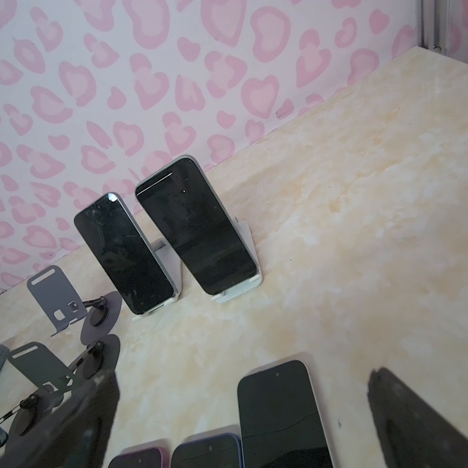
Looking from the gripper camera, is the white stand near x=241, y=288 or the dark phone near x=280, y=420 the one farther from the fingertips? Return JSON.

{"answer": "white stand"}

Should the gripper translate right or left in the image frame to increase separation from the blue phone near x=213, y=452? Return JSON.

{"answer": "right"}

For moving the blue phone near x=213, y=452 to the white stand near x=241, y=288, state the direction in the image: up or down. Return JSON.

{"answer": "up"}

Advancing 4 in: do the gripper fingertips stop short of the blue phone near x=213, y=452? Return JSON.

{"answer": false}

